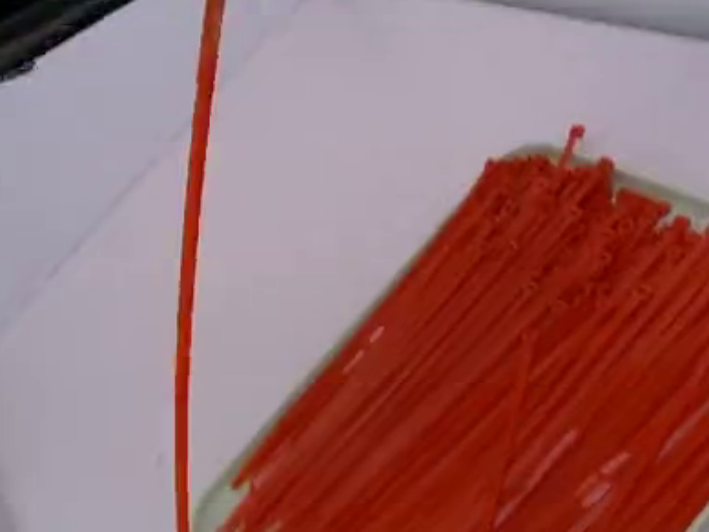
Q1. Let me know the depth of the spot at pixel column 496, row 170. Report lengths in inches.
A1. Approx. 20.8 in

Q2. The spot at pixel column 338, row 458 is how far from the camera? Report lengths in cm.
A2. Approx. 45.7 cm

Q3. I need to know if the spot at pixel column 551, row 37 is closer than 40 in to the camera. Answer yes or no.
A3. Yes

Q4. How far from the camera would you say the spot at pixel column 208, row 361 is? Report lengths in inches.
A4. Approx. 23.1 in

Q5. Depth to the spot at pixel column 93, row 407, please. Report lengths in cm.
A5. Approx. 63.3 cm

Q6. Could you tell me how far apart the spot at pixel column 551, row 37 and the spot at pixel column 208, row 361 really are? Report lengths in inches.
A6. Approx. 15.4 in

